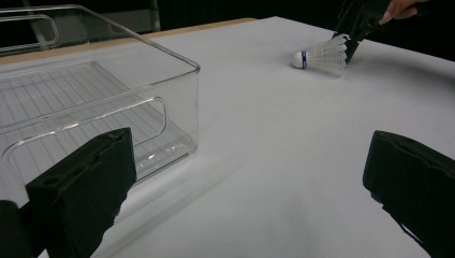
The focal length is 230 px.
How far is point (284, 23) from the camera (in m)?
0.62
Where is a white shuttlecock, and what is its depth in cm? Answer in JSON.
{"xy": [324, 57], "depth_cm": 37.1}
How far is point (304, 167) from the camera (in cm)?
20.7
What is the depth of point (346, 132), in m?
0.25
